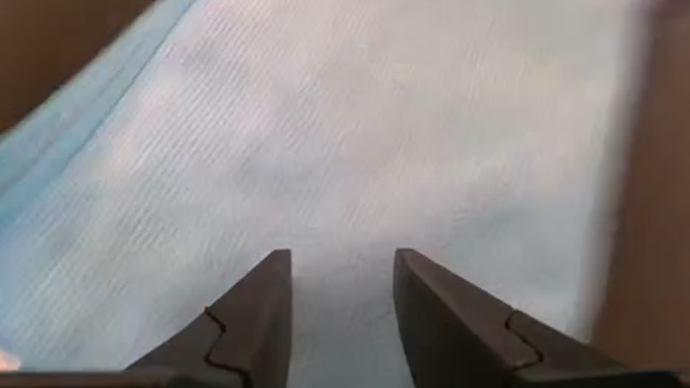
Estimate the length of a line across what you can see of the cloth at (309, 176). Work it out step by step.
Physical size ≈ 17.7 cm
Edges: (9, 133), (600, 218)
Size in the image = sqrt((600 - 9)^2 + (218 - 133)^2) = 597 px
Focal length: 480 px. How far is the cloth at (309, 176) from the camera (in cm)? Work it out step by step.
Distance = focal length * physical size / size in the image = 480 * 17.7 / 597 = 14.2 cm
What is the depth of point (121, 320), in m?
0.121
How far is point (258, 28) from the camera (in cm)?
16.6
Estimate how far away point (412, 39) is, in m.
0.165
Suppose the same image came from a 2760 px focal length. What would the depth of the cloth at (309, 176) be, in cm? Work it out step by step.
Distance = focal length * physical size / size in the image = 2760 * 17.7 / 597 = 81.8 cm
